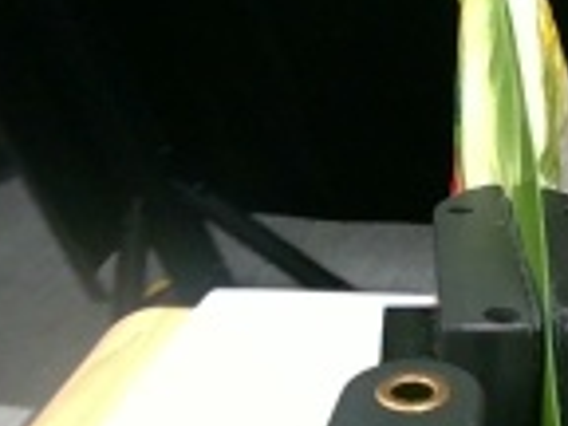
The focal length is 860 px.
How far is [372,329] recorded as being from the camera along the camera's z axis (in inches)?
19.05

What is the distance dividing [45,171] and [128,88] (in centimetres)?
19.6

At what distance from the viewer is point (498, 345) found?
0.272 feet

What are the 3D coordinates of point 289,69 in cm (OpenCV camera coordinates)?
(1.7, -22.7, 141.4)

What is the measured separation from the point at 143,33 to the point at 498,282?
1.436 m

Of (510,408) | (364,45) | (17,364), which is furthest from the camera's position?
(17,364)

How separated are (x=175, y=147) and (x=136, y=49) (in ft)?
0.600

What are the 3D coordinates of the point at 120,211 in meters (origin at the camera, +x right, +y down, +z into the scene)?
(-0.277, 0.001, 1.597)

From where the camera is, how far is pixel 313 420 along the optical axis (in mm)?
437

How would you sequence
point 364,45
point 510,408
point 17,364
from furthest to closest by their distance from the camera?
1. point 17,364
2. point 364,45
3. point 510,408

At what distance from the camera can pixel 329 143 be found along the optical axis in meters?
1.473

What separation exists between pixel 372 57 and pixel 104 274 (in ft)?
2.136

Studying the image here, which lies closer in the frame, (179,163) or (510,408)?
(510,408)

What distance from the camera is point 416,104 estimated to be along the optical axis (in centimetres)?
133.6

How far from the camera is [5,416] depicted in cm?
168.3

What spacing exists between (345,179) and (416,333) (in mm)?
1418

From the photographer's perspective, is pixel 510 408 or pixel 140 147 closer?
pixel 510 408

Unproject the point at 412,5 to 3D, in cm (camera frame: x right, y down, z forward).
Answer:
(18.7, -29.4, 123.9)

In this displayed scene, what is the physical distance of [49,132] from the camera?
1477 millimetres

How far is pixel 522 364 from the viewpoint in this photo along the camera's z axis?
0.272 feet

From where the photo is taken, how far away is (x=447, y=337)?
8.4 cm

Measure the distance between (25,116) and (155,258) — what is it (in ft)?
1.167
